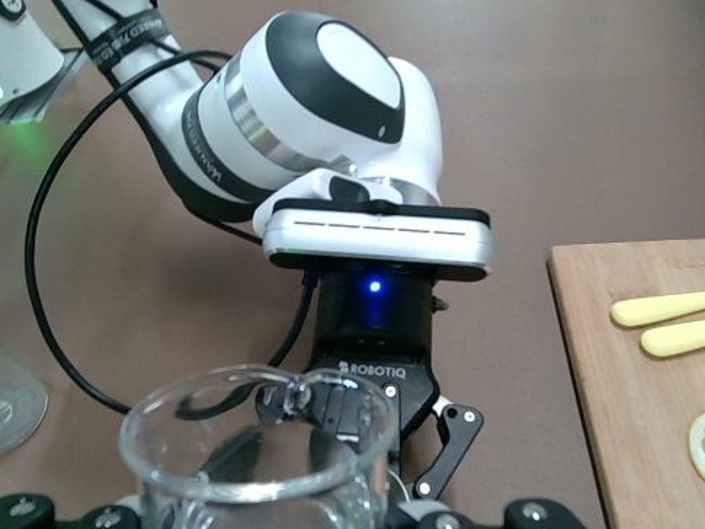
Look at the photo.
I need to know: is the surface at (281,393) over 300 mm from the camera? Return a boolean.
False

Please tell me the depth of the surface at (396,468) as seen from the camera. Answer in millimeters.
237 mm, roughly.

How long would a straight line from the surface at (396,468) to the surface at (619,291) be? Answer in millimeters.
It's about 284 mm.

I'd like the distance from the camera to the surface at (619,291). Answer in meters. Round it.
Close to 0.44 m.

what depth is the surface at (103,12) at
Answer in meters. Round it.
The camera is 0.36 m from the surface at (103,12).

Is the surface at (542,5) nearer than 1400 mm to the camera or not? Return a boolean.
True

